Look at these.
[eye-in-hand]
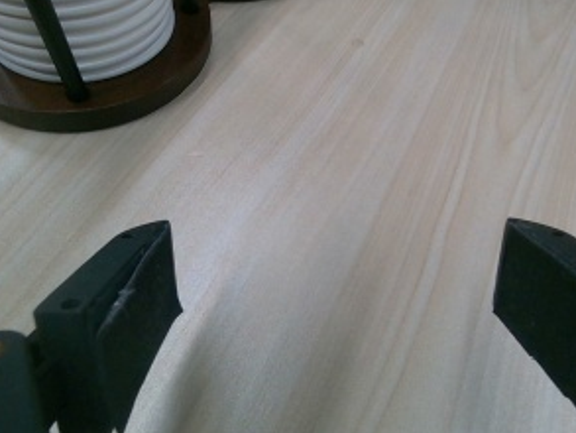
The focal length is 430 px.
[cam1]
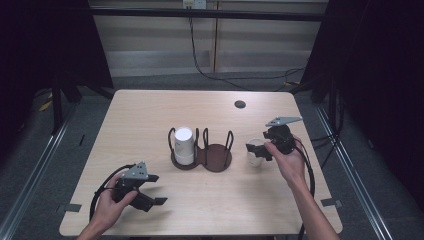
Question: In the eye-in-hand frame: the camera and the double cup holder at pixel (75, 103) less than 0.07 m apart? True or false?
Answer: False.

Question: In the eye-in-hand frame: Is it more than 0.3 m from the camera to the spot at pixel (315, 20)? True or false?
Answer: False.

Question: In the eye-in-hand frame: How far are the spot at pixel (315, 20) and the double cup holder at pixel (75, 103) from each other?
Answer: 0.12 m.

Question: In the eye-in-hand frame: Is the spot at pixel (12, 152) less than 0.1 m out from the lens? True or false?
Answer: False.

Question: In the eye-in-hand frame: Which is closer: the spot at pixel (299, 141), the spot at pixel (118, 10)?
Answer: The spot at pixel (118, 10).

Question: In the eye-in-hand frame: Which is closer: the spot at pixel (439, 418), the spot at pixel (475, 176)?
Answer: The spot at pixel (439, 418).

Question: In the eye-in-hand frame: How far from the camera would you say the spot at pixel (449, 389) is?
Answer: 0.13 m.

